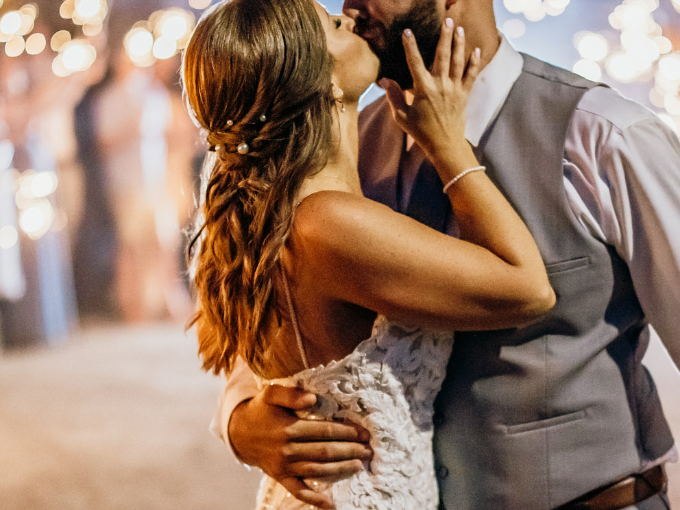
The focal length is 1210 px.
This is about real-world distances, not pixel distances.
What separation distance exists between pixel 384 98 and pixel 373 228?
1.67 ft

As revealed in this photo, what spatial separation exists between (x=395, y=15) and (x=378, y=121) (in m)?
0.25

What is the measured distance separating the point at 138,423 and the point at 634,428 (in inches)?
254

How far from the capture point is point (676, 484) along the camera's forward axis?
632 centimetres

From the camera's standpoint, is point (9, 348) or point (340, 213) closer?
point (340, 213)

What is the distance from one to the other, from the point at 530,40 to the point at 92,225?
21.0 feet

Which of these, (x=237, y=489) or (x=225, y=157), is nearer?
(x=225, y=157)

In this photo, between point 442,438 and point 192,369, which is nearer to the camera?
point 442,438

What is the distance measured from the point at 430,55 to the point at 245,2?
0.31 meters

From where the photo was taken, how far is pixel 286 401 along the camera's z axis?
75.0 inches

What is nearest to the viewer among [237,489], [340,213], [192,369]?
[340,213]

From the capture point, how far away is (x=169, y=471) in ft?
22.3

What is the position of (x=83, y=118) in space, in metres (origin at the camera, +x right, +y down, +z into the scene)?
(-2.80, -1.47, 13.84)

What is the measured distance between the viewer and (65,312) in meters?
11.6

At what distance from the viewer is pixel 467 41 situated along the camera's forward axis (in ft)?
6.50

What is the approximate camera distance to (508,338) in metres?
1.83

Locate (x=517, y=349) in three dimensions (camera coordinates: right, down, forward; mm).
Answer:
(271, 143, 1827)

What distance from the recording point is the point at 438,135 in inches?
69.4

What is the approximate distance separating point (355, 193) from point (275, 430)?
0.39 meters

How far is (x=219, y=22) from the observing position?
1.81 metres

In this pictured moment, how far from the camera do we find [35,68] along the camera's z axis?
10685mm

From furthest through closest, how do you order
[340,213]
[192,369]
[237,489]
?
[192,369] > [237,489] > [340,213]

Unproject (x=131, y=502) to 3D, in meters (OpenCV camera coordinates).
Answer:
(-1.06, 1.27, 6.22)
